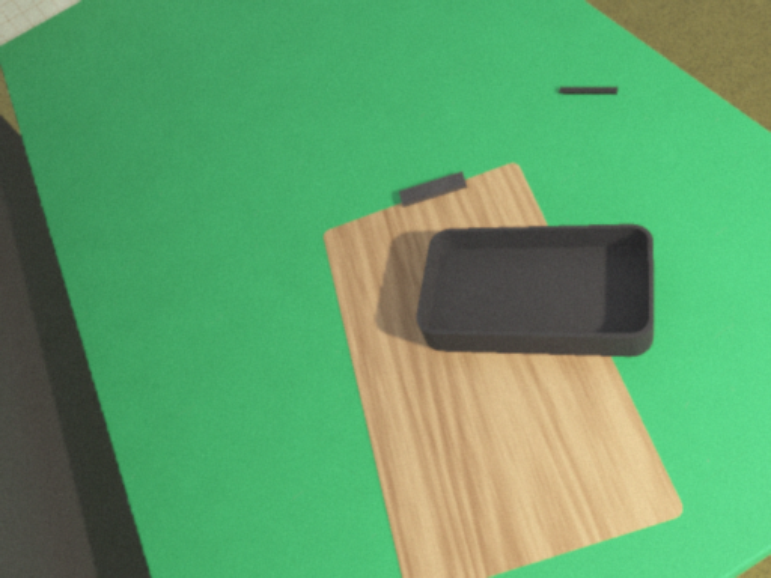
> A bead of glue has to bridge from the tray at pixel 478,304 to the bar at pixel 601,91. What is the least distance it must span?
about 0.207 m
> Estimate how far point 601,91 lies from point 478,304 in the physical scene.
about 0.302 m
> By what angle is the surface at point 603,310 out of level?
about 0°
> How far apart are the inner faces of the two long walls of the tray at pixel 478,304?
about 0.113 m
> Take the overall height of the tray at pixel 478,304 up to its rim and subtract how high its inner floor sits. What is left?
about 0.030 m
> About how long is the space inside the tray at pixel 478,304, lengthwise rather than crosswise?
about 0.202 m
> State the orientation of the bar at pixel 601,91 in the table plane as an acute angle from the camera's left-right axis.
about 18°
